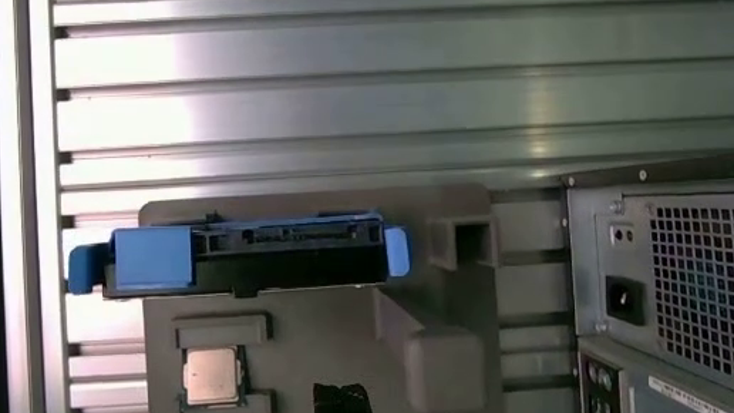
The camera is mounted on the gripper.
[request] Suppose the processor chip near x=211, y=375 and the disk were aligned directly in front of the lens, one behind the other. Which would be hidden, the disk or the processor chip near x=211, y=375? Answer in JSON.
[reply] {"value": "the processor chip"}
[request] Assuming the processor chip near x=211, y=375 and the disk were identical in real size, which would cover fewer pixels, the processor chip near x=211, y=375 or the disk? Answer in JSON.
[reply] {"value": "the processor chip"}
